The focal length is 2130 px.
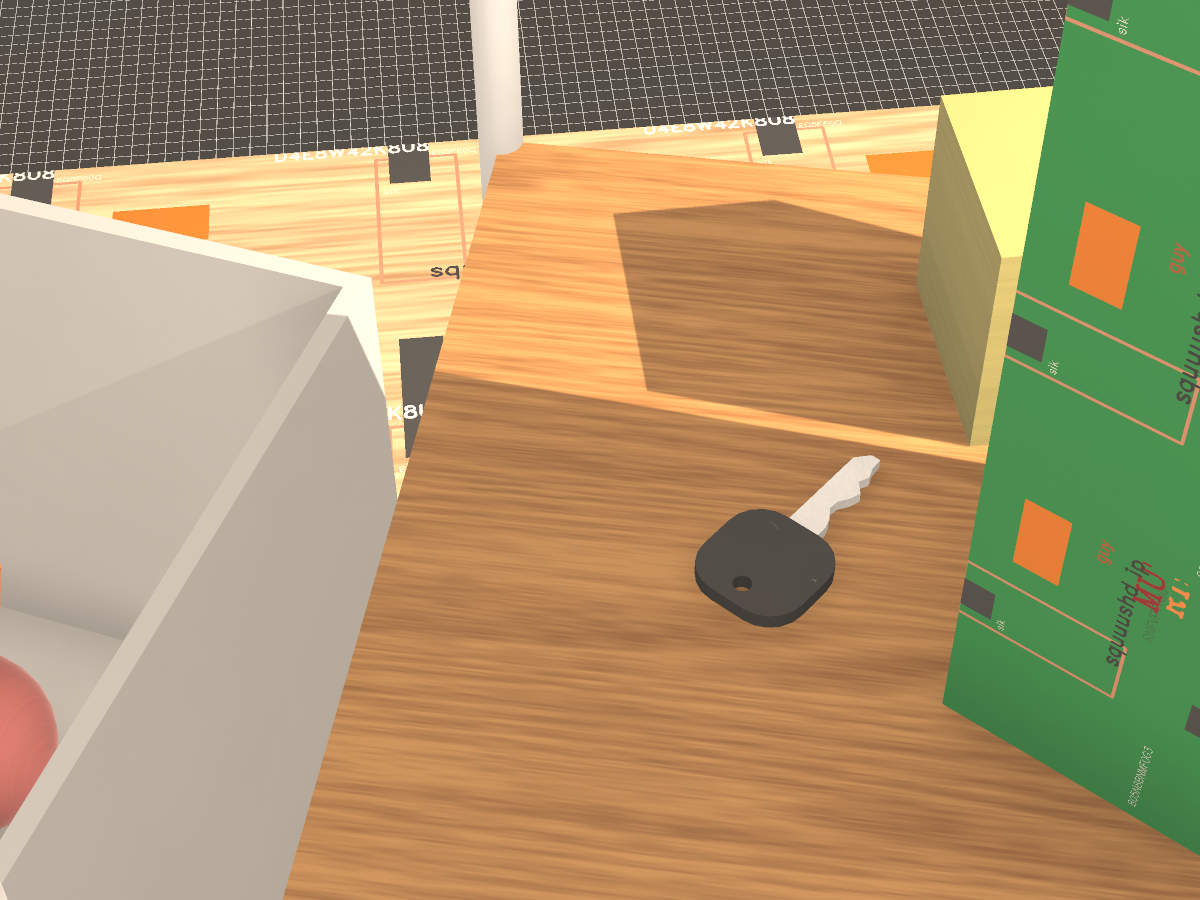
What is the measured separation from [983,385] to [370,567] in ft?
1.005

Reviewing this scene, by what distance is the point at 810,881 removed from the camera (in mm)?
384

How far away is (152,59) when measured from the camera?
2.306 meters

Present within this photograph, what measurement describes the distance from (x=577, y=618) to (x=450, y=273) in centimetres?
55.8

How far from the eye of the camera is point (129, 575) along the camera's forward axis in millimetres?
788

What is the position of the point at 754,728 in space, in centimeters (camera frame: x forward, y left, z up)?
(40.7, -2.9, -5.3)

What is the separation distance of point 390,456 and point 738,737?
30.9cm

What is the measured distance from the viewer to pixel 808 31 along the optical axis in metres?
2.329

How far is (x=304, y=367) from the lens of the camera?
0.614 meters

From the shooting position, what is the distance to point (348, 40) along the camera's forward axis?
2326 mm

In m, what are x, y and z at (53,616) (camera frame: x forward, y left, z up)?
(0.826, 0.212, -0.064)

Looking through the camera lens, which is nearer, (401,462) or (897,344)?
(897,344)

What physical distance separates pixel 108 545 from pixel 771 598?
41.3cm

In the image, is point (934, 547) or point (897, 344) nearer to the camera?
point (934, 547)

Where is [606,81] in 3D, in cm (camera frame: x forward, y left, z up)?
(227.1, -0.7, 39.2)

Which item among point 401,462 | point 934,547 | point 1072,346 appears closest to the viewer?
point 1072,346

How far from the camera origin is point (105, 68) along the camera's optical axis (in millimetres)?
2296

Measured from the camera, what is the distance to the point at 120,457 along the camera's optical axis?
0.736m

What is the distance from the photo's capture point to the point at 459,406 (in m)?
0.466

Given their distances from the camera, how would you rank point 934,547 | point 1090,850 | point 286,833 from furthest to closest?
point 286,833 → point 934,547 → point 1090,850

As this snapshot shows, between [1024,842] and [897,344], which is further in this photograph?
[897,344]

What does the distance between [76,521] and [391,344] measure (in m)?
0.204

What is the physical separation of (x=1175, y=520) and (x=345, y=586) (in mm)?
386
